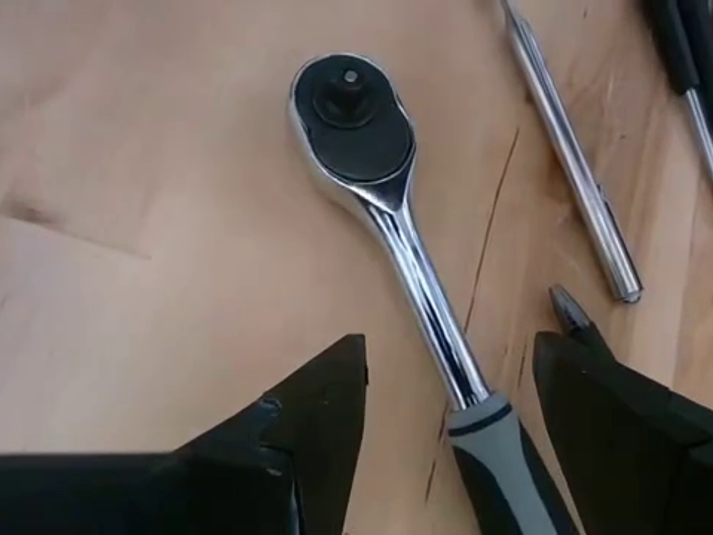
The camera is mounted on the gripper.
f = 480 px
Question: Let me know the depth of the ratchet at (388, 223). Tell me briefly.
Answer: 5.8 inches or so.

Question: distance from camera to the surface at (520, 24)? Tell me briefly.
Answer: Close to 6.9 inches.

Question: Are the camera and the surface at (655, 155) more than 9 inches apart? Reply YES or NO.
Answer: NO.

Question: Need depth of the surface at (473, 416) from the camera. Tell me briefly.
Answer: 5.3 inches.

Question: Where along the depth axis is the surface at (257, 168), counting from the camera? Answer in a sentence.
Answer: That's 6.3 inches.

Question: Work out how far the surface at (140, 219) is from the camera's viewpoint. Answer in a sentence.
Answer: It's about 6.0 inches away.

